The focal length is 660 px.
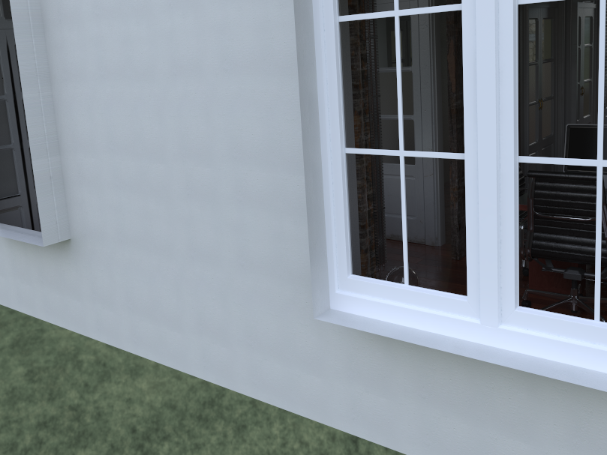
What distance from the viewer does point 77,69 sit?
3.98 metres

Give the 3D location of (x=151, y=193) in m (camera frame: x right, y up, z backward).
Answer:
(-0.88, 0.20, -3.83)

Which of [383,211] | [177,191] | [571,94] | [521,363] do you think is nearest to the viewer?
[521,363]

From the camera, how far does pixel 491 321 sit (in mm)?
2567

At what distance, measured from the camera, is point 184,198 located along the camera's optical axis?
366cm

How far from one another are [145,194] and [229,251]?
2.29ft

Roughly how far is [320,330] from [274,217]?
594mm

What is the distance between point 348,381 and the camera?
326cm

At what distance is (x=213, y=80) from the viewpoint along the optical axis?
3313 mm

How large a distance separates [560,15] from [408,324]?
5.73 metres

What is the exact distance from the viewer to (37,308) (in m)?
4.96

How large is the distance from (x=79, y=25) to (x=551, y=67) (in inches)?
211

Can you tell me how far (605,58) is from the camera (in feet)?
29.0

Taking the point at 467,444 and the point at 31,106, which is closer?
the point at 467,444

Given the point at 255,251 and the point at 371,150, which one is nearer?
the point at 371,150

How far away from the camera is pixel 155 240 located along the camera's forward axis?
3911mm

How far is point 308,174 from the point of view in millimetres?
2796

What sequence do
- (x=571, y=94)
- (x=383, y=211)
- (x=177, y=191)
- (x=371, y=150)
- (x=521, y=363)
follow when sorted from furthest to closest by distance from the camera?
(x=571, y=94) → (x=383, y=211) → (x=177, y=191) → (x=371, y=150) → (x=521, y=363)

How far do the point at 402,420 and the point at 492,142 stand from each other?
141cm

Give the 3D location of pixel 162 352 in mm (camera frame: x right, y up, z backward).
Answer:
(-867, -767, -4130)

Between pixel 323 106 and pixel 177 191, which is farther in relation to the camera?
pixel 177 191

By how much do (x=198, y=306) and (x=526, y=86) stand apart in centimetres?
431

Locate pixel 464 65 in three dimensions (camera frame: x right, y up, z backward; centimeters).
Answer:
(58, 59, -238)
